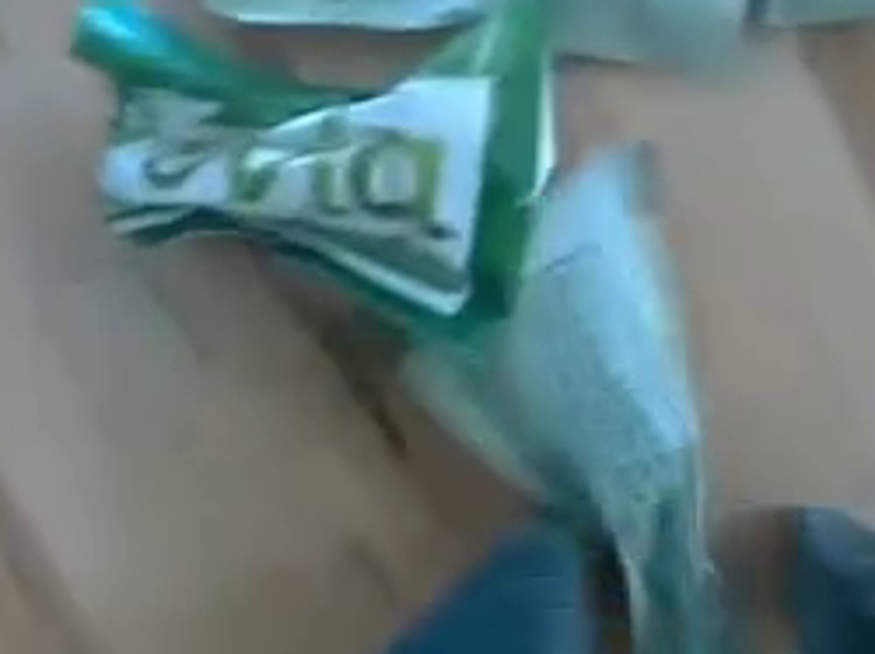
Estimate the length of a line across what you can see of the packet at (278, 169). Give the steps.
True size: about 4.2 cm
Edges: (104, 171), (552, 167)
Apparent size = sqrt((552 - 104)^2 + (171 - 167)^2) = 448 px
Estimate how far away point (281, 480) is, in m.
0.11
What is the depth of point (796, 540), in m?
0.11
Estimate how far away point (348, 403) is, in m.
0.11
